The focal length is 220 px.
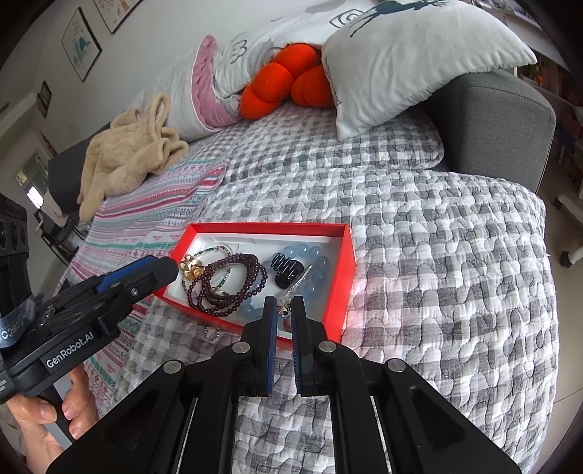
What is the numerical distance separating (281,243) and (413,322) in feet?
0.432

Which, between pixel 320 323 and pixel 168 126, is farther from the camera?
pixel 168 126

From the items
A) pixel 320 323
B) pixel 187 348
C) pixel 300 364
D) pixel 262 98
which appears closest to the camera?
pixel 300 364

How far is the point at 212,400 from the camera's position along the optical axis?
0.052 metres

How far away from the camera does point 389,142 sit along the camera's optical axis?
31.7 centimetres

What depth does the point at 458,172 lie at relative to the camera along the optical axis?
9.70 inches

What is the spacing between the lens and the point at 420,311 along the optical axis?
15.2 centimetres

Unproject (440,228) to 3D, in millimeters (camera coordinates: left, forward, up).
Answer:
(-158, 187, 19)

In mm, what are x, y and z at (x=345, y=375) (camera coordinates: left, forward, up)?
(-20, 62, -42)

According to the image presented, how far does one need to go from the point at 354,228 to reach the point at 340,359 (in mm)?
177

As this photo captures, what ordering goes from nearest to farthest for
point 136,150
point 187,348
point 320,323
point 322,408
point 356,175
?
point 320,323, point 322,408, point 187,348, point 356,175, point 136,150

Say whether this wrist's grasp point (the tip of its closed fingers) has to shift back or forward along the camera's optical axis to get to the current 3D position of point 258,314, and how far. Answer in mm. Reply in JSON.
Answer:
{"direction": "forward", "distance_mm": 31}

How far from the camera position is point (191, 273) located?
0.709 ft

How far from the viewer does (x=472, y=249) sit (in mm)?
159

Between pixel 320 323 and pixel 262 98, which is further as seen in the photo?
pixel 262 98

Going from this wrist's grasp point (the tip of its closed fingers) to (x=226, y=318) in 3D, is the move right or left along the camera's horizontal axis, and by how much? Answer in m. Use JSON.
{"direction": "left", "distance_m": 0.048}

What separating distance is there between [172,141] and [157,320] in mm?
756

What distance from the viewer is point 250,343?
0.275 ft

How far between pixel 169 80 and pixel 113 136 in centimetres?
43.8

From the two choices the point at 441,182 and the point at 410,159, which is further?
the point at 410,159

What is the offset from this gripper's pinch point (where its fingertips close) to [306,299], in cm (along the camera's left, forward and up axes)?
(-1.4, 2.6, -0.1)

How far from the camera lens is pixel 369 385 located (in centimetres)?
6.3

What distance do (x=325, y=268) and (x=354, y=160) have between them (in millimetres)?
245

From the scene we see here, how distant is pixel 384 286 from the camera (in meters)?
0.180

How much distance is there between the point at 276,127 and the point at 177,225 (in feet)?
1.166

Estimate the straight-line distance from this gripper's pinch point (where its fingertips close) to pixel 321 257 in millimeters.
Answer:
55

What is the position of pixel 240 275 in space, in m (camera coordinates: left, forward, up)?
(0.040, 0.200, -0.027)
